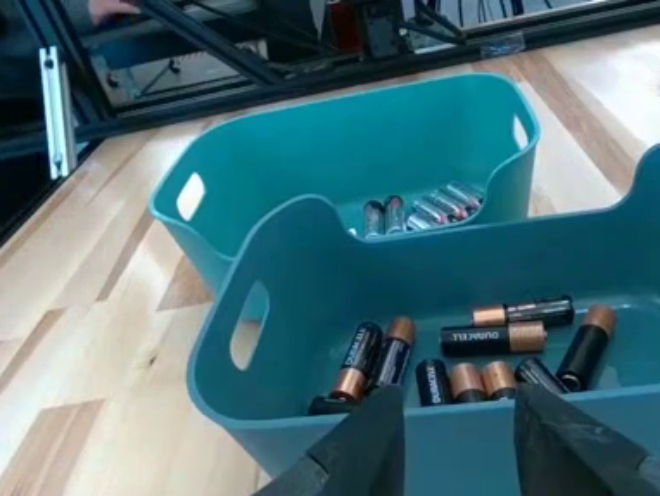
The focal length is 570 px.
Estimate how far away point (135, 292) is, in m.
0.38
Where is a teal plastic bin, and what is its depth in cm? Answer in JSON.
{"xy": [647, 256], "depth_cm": 26.8}
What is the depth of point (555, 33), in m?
0.66
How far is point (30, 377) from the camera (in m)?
0.33
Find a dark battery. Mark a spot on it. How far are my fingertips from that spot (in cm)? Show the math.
Where the fingertips would meet: pixel (454, 411), depth ≈ 10.9 cm
Dark battery: pixel (517, 337), depth ≈ 26.2 cm
Ahead = object depth − fingertip depth = 26.2 − 10.9 = 15.3 cm
Right of the fingertips ≈ 4.4 cm
Down from the fingertips ≈ -0.8 cm
Total distance = √(ahead² + right² + down²) = √(15.3² + 4.4² + (-0.8)²) = 15.9 cm
